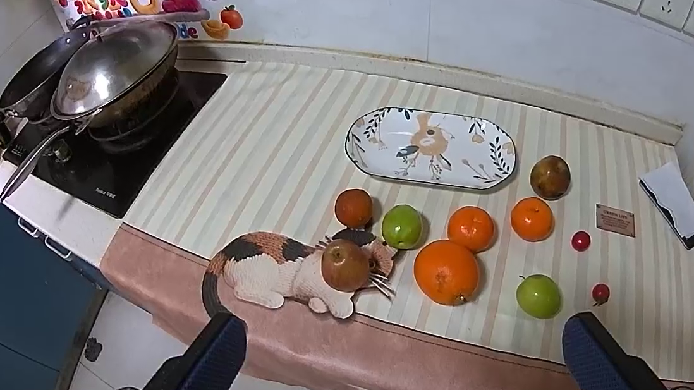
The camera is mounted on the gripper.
Width of the big orange at (447, 273) please. Use centimeters. Just the number.
Answer: 8.7
With the gripper opened to 4.5 centimetres, will the brown apple at (344, 262) fit between the fingers?
Answer: no
depth of the big orange at (447, 273)
Use centimeters. Just the number.
Answer: 46.9
Report the depth value at the brown apple at (344, 262). Use centimeters. Just the number.
Answer: 47.0
hey which is further back, the floral oval plate at (397, 145) or the green apple at (538, 296)
Answer: floral oval plate
How long is the floral oval plate at (397, 145), as best you can tell? Use centimeters. Just the number.
Answer: 27.8
